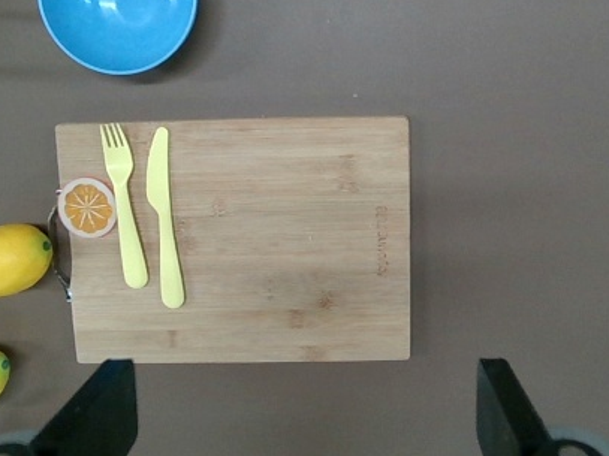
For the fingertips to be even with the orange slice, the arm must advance 37.7cm.
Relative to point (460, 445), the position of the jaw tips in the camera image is higher.
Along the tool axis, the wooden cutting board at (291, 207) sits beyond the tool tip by 37.9cm.
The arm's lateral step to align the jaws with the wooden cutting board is 4.0cm left.
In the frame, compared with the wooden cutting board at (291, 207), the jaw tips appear lower.
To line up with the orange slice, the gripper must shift left.
